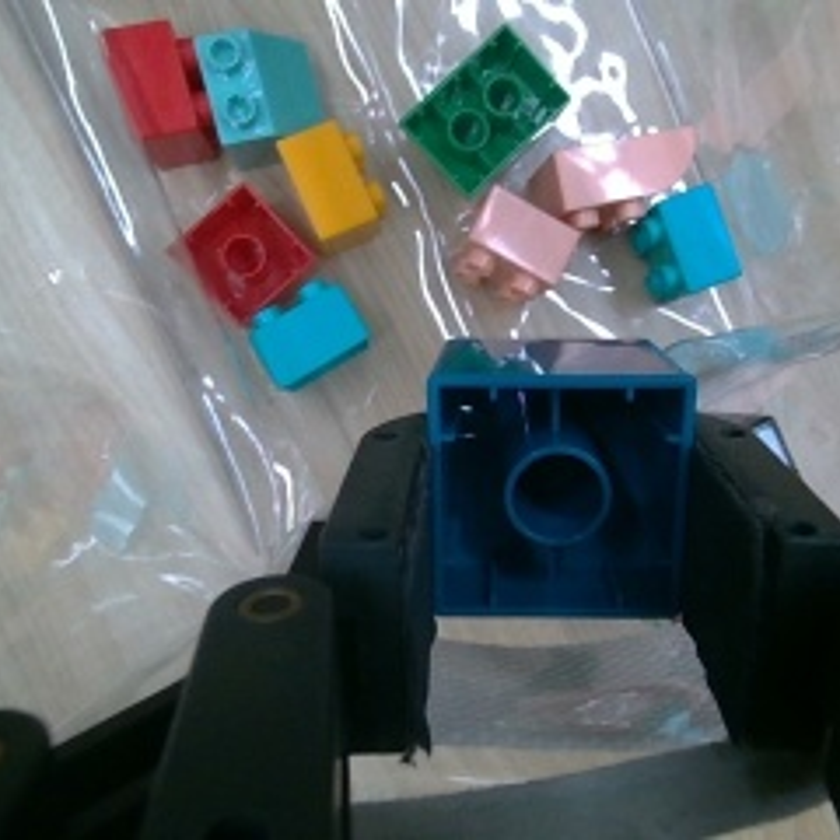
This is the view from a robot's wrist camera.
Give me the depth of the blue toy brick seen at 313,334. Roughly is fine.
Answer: Maybe 23 centimetres.
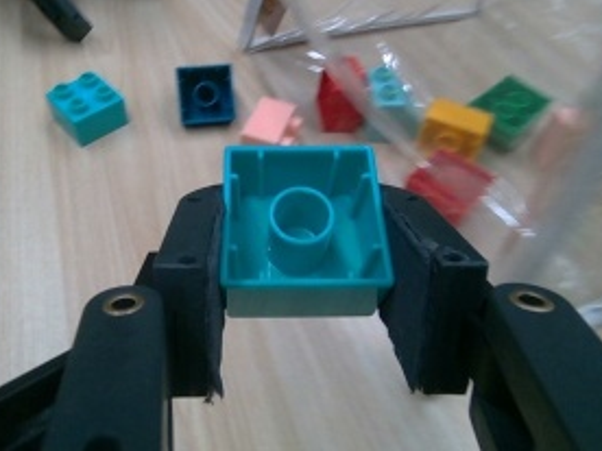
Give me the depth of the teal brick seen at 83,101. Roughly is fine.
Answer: Maybe 26 centimetres.
